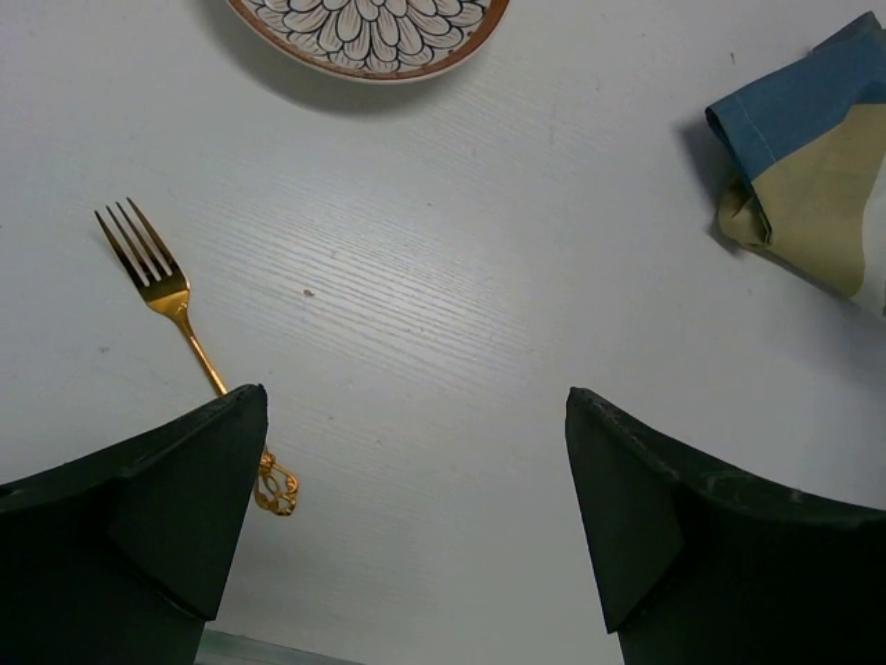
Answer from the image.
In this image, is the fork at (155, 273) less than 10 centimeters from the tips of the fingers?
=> No.
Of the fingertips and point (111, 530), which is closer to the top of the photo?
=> The fingertips.
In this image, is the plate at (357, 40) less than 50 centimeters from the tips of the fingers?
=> Yes.
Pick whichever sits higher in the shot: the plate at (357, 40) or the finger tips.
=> The plate at (357, 40).
